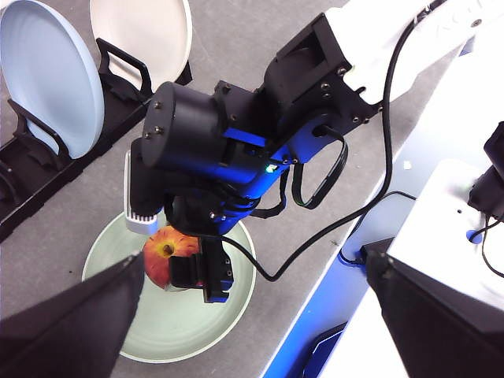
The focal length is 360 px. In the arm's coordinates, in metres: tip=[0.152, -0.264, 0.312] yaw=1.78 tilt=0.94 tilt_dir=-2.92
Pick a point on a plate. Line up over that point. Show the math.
Plate: pixel (176, 326)
Spot straight below the gripper: (261, 371)
Offset right in the picture: about -0.097 m
Offset up in the picture: about 0.045 m
Picture right, in the arm's axes = (cos(yaw), sin(yaw)) = (cos(1.78), sin(1.78)) = (-0.208, 0.978)
Picture up, in the arm's axes = (-sin(yaw), cos(yaw)) = (-0.978, -0.208)
Move = offset right * picture right + offset up * picture up = -0.097 * (-0.208, 0.978) + 0.045 * (-0.978, -0.208) = (-0.024, -0.104) m
Target = tip + move = (0.152, -0.264) + (-0.024, -0.104) = (0.128, -0.368) m
Length of the move = sqrt((-0.024)^2 + (-0.104)^2) = 0.107 m
Already lined up (within 0.02 m)? 0.107 >= 0.02, so no
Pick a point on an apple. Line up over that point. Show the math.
Apple: pixel (167, 243)
Spot straight below the gripper: (261, 371)
Offset right in the picture: about -0.100 m
Offset up in the picture: about 0.113 m
Picture right, in the arm's axes = (cos(yaw), sin(yaw)) = (cos(1.78), sin(1.78)) = (-0.208, 0.978)
Picture up, in the arm's axes = (-sin(yaw), cos(yaw)) = (-0.978, -0.208)
Move = offset right * picture right + offset up * picture up = -0.100 * (-0.208, 0.978) + 0.113 * (-0.978, -0.208) = (-0.090, -0.121) m
Target = tip + move = (0.152, -0.264) + (-0.090, -0.121) = (0.062, -0.385) m
Length of the move = sqrt((-0.090)^2 + (-0.121)^2) = 0.151 m
Already lined up (within 0.02 m)? 0.151 >= 0.02, so no
